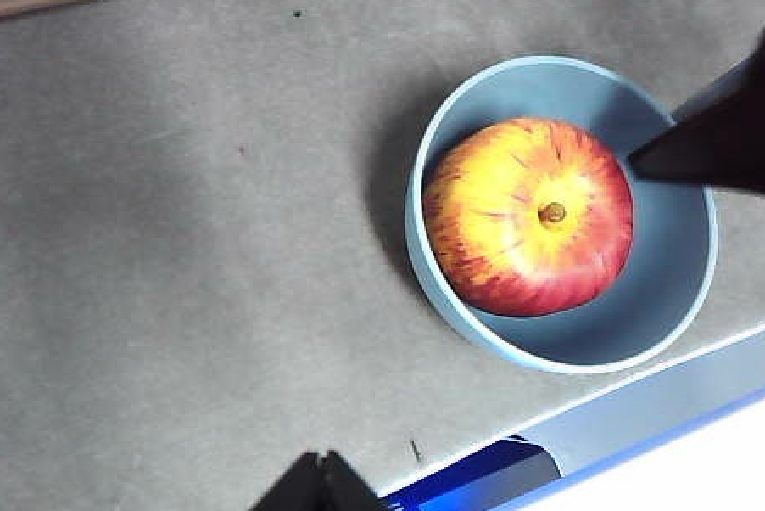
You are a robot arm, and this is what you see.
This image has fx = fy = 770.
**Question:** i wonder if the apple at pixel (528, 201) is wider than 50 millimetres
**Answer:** Yes.

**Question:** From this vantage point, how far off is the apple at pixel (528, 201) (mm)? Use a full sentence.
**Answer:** The z-distance from the camera to the apple at pixel (528, 201) is 270 millimetres.

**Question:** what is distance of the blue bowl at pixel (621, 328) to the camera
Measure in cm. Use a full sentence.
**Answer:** The blue bowl at pixel (621, 328) lies at roughly 29.3 centimetres from the camera.

